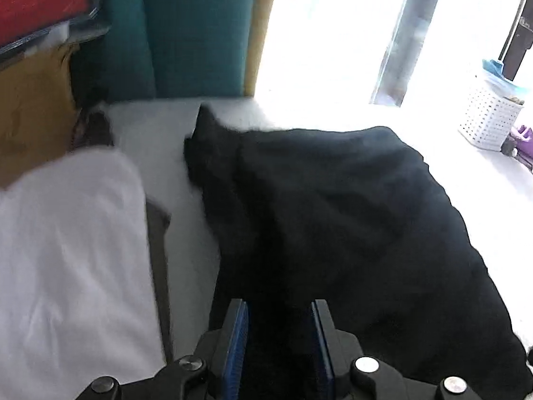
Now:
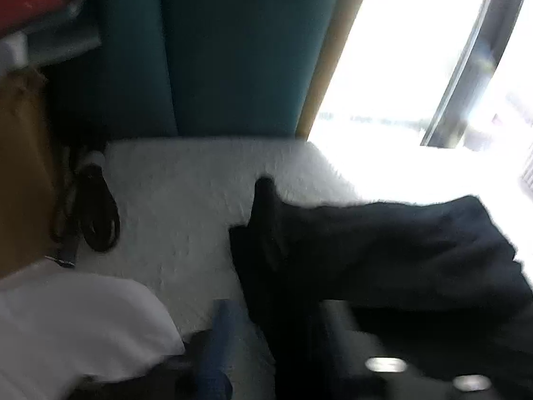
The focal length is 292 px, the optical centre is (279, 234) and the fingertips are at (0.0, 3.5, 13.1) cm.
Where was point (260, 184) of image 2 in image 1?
[201, 110]
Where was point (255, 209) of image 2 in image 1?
[198, 126]
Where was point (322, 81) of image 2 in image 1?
[257, 45]
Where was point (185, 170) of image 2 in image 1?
[161, 117]
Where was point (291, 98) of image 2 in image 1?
[235, 62]
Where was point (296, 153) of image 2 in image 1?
[240, 104]
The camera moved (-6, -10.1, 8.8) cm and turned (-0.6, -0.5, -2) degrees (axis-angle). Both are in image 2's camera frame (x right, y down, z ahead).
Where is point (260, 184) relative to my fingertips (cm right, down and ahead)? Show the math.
Match in image 1: (201, 110)
Lens distortion: too large to triangulate
Depth ≈ 20.0 cm
Right of the camera = (x − centre x) × depth ÷ focal length = (260 − 279) × 20.0 ÷ 292 = -1.3 cm
Down from the camera = (y − centre y) × depth ÷ focal length = (184 − 234) × 20.0 ÷ 292 = -3.4 cm
Offset = (right, down, depth) − fingertips = (-1.3, -3.4, 20.0) − (0.0, 3.5, 13.1) = (-1.3, -6.9, 6.9) cm
Would closing now pinch that exact spot? no
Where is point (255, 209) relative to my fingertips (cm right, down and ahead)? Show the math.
Match in image 1: (198, 126)
Lens distortion: too large to triangulate
Depth ≈ 19.3 cm
Right of the camera = (x − centre x) × depth ÷ focal length = (255 − 279) × 19.3 ÷ 292 = -1.6 cm
Down from the camera = (y − centre y) × depth ÷ focal length = (209 − 234) × 19.3 ÷ 292 = -1.7 cm
Offset = (right, down, depth) − fingertips = (-1.6, -1.7, 19.3) − (0.0, 3.5, 13.1) = (-1.6, -5.2, 6.2) cm
Would closing now pinch that exact spot? no
